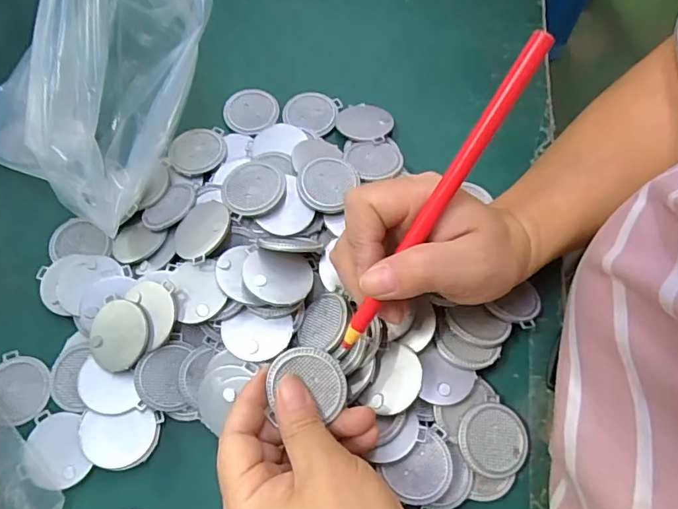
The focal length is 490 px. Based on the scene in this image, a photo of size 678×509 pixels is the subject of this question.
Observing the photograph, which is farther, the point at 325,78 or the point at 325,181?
the point at 325,78

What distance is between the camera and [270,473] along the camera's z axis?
21.6 centimetres

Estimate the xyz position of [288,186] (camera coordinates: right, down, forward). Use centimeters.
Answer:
(-3.3, -4.4, 31.5)

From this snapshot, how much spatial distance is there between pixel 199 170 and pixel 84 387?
159 millimetres

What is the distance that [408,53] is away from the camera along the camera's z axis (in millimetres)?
394

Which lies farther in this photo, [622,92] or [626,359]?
[622,92]

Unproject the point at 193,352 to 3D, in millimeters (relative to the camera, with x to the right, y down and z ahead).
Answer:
(-87, 58, 285)

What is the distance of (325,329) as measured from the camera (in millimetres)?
274

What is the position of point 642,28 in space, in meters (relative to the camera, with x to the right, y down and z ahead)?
(0.836, -0.624, 1.400)

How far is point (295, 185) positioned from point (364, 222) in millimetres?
106

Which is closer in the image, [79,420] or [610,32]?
[79,420]

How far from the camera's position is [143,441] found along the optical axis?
26.9 cm

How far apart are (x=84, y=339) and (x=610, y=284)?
290mm

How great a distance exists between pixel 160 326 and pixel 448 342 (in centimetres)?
16.8

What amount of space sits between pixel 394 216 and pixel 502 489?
0.549ft

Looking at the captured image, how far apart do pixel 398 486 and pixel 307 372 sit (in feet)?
0.260

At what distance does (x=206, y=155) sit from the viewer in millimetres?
347

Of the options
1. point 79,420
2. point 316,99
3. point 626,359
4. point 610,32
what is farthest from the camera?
point 610,32

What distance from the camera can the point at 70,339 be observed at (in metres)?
0.295

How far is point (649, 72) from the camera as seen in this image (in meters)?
0.297

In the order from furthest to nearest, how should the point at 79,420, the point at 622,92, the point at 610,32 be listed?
the point at 610,32 > the point at 622,92 > the point at 79,420

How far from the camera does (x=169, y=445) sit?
0.281 meters

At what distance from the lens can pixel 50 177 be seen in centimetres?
28.5
